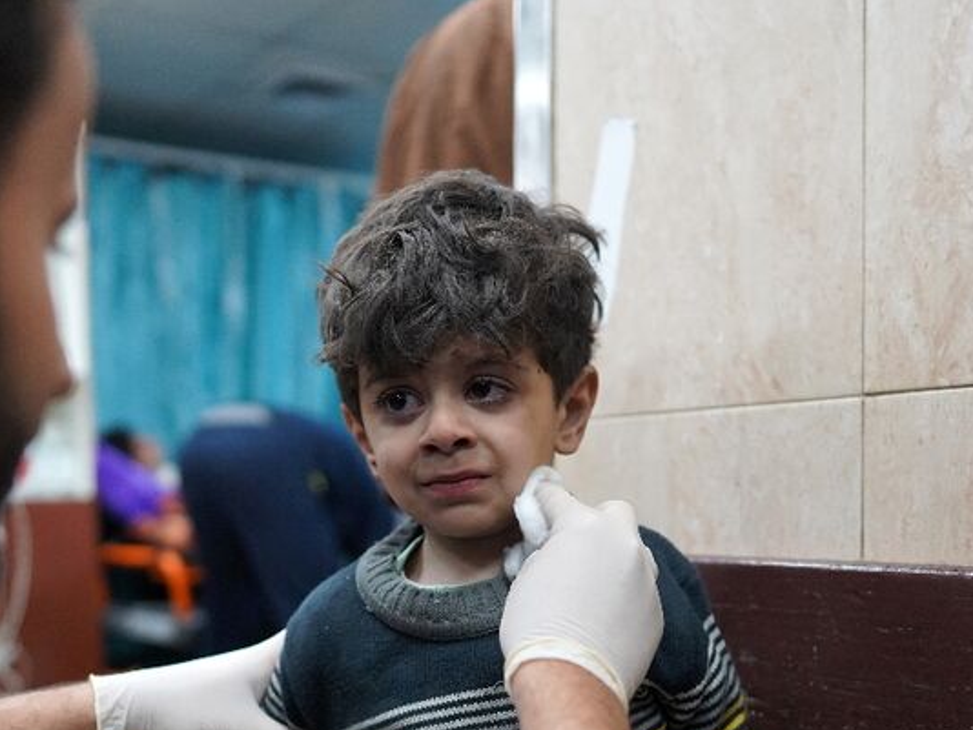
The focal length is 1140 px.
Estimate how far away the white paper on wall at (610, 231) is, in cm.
117.7
